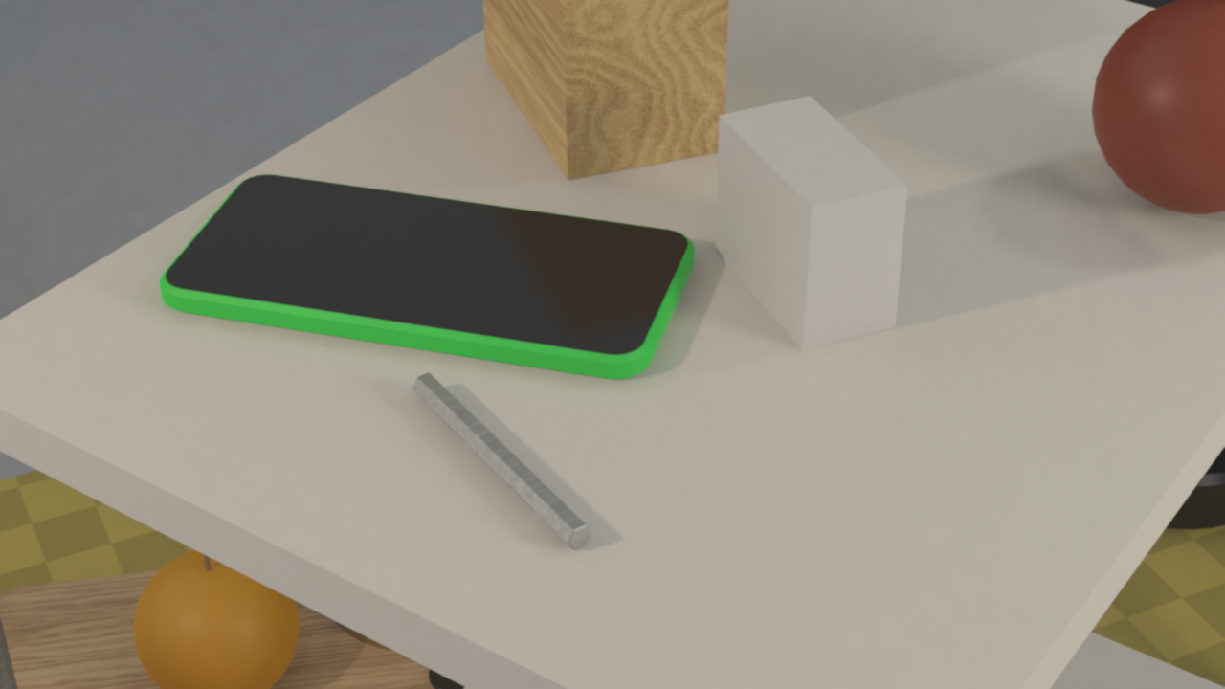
What is the Euclidean distance between the phone at (434, 275) and pixel (542, 561) in millimeters? Answer: 123 mm.
What's the camera depth reading for pixel (1199, 679) in millimeters? Answer: 895 mm.
How far is pixel (944, 494) to pixel (1, 193) in millimeters? Answer: 2244 mm.
What depth would a depth sensor at the camera report for the phone at (434, 275) in millimeters? Answer: 591 mm.
